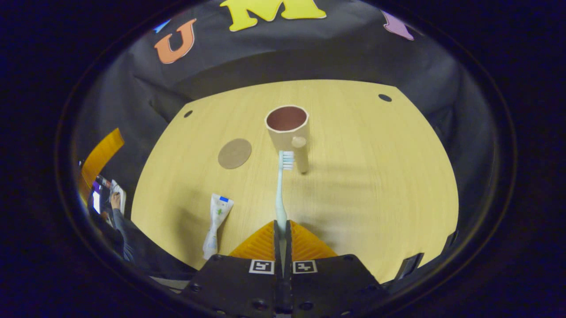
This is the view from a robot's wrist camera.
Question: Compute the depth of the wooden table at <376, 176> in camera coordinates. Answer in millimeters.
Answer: 237 millimeters.

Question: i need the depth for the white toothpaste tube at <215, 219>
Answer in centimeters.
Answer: 21.0 centimeters.

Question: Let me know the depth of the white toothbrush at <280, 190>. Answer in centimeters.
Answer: 15.1 centimeters.

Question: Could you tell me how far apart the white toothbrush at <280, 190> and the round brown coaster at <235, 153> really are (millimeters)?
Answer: 227 millimeters.

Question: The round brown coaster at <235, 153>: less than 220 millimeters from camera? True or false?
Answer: False.

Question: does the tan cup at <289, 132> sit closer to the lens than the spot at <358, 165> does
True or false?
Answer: True.

